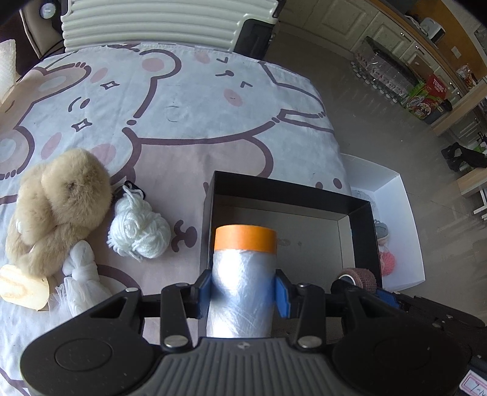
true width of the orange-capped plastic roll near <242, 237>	0.6 in
